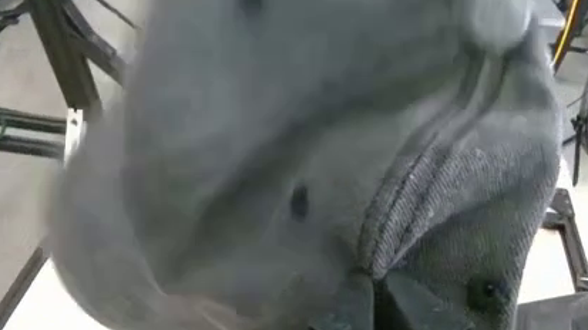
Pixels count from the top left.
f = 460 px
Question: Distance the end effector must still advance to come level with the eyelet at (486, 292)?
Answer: approx. 0.4 inches

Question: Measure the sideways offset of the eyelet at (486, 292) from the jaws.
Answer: 1.1 inches right

